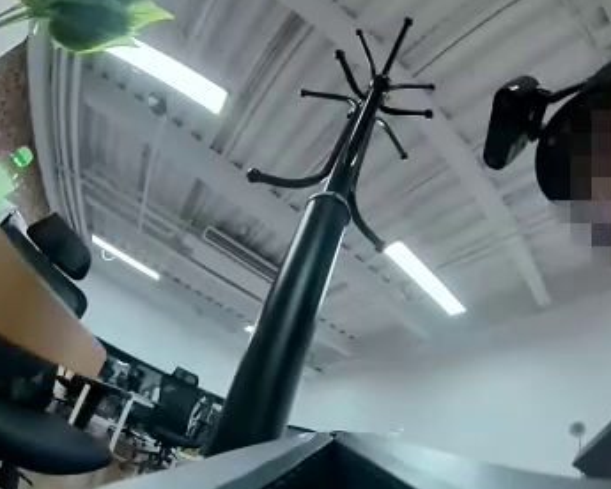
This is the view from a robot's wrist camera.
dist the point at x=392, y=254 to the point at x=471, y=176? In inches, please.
35.7in

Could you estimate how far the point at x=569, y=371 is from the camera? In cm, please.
177.0cm

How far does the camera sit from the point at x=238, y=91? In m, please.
2.258m

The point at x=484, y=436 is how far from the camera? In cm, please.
206.2cm

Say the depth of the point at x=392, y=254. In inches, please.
87.4in

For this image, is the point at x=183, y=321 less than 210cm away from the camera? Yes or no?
No

